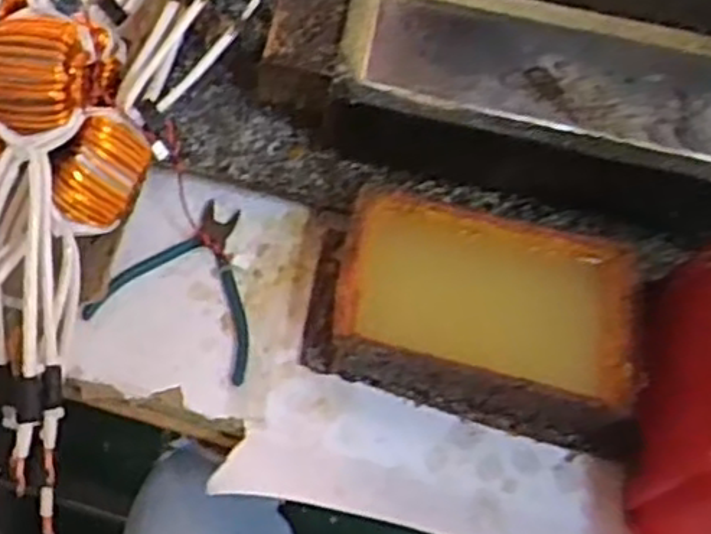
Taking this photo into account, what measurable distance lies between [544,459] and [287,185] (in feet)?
0.935

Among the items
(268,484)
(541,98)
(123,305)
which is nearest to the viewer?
(268,484)

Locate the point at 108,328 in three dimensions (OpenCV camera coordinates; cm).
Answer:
(-19.0, 4.8, 67.2)

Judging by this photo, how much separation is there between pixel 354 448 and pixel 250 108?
0.328 m

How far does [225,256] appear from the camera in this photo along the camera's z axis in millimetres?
711

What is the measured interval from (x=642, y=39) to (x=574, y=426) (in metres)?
0.321

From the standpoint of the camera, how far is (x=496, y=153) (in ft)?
2.496

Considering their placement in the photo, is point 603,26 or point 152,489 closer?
point 152,489

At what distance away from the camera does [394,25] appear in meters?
0.752

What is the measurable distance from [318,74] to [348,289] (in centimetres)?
19.2

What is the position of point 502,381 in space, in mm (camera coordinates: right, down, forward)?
(93, 77, 638)

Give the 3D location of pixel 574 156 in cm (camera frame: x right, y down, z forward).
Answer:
(16.4, -8.7, 76.4)

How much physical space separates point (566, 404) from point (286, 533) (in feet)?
0.756

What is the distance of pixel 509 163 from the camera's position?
2.545 ft

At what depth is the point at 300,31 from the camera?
2.489 ft

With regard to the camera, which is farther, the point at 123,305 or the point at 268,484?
the point at 123,305

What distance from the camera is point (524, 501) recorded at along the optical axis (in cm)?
67.7

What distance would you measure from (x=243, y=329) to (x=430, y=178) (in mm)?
228

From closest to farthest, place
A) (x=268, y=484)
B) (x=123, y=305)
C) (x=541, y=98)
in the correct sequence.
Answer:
(x=268, y=484), (x=123, y=305), (x=541, y=98)

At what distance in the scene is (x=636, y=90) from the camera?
78.7 cm

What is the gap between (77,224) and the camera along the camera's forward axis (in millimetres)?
652

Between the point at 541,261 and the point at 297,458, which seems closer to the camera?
the point at 297,458

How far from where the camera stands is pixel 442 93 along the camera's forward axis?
72.6cm
